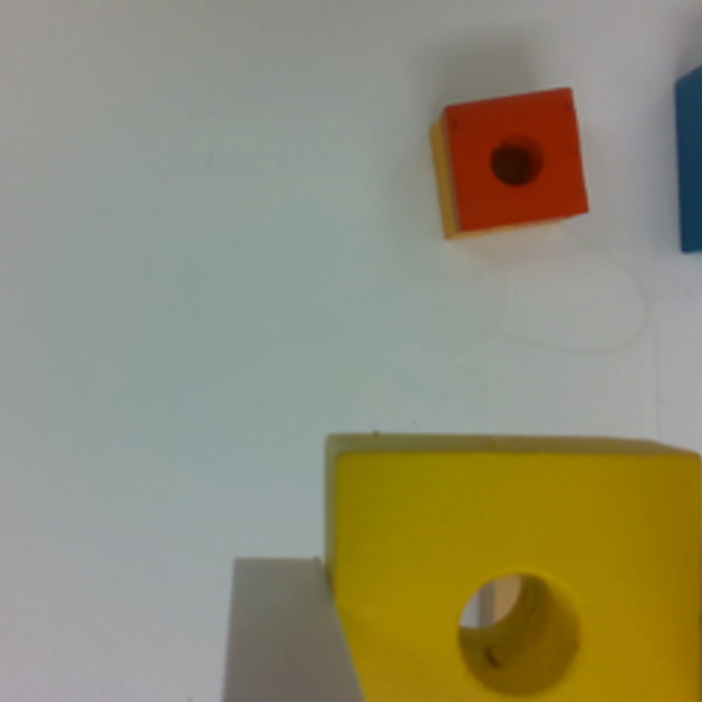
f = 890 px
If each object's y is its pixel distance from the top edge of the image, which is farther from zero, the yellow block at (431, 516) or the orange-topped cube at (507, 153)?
The yellow block.
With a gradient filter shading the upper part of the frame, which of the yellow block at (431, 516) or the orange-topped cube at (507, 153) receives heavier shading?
The orange-topped cube.
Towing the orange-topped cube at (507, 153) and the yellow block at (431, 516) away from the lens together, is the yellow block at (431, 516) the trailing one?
Yes.
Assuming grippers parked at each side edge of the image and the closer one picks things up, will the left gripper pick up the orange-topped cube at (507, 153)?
No.
